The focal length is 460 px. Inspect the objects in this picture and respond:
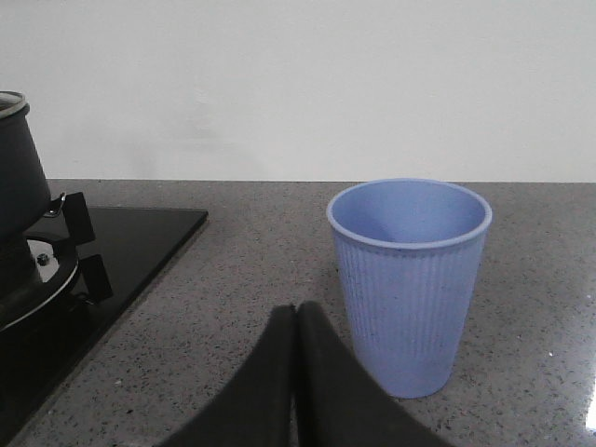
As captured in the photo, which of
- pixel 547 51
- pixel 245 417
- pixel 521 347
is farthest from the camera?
pixel 547 51

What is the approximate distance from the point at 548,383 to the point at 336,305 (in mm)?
142

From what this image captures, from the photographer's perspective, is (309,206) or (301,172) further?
(301,172)

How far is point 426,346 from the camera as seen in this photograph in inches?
9.33

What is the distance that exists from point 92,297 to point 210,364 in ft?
0.420

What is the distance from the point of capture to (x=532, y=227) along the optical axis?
1.409 feet

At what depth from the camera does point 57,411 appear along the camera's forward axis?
0.891 ft

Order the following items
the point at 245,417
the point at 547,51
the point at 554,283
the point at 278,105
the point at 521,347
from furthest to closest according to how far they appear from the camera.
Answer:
the point at 278,105, the point at 547,51, the point at 554,283, the point at 521,347, the point at 245,417

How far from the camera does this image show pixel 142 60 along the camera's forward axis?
540 mm

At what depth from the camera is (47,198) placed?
1.252 ft

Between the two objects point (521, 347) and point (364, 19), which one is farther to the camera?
point (364, 19)

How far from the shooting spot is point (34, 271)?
38.3cm

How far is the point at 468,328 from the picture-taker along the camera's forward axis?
1.015 ft

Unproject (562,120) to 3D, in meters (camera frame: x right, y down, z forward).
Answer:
(0.281, -0.097, 0.486)

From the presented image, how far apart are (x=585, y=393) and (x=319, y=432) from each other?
257 mm

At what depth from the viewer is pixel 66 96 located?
575mm

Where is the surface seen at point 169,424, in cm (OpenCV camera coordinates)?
(-7.0, 11.8, 25.8)

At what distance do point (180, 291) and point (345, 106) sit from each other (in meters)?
0.279

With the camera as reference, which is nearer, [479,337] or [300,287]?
[479,337]

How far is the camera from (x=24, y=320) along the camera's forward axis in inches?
13.42

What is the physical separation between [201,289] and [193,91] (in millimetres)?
270

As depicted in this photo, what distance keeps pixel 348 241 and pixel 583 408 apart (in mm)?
160

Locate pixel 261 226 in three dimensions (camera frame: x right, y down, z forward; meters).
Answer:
(-0.035, 0.014, 0.470)
